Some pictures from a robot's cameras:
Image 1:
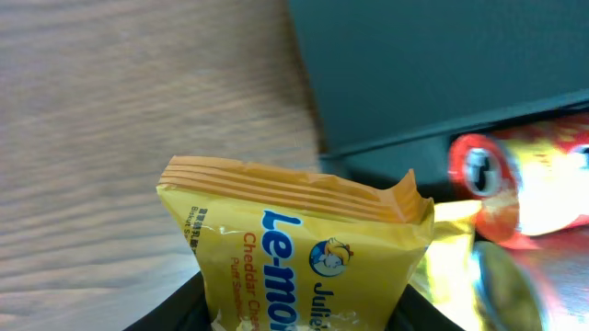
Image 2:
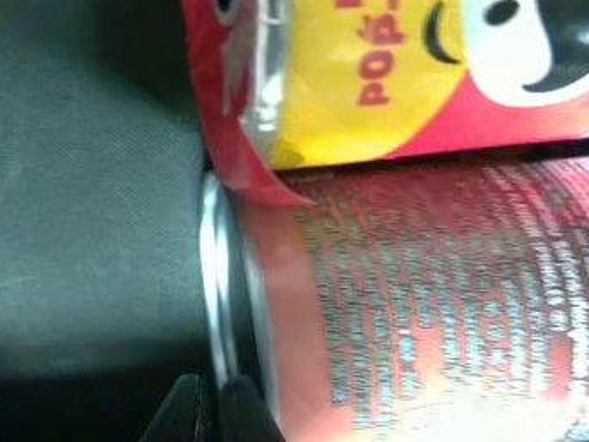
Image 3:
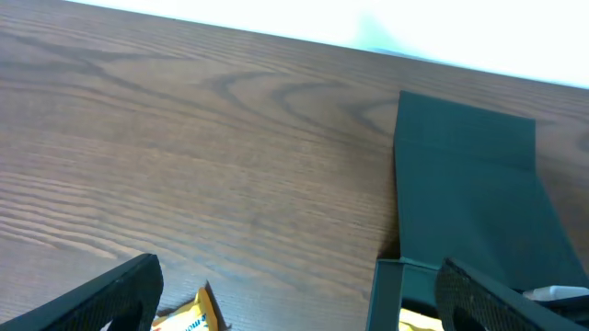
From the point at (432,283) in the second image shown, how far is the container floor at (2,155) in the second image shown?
9.8 centimetres
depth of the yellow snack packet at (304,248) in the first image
6.0 centimetres
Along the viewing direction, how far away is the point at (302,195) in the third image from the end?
6.5 centimetres
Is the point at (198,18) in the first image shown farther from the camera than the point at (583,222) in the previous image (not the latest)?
Yes
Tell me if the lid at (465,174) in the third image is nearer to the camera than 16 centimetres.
No
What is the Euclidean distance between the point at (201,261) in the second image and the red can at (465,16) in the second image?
9.4 centimetres
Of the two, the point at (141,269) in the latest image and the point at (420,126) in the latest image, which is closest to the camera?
The point at (141,269) in the latest image
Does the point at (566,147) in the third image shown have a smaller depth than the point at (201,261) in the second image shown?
No
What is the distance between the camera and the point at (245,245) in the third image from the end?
6.1 centimetres
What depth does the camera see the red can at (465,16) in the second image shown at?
7.4 centimetres
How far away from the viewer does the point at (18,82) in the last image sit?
41.6 centimetres
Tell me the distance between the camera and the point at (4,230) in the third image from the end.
22.1 centimetres
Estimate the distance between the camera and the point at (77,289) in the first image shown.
22.4 centimetres
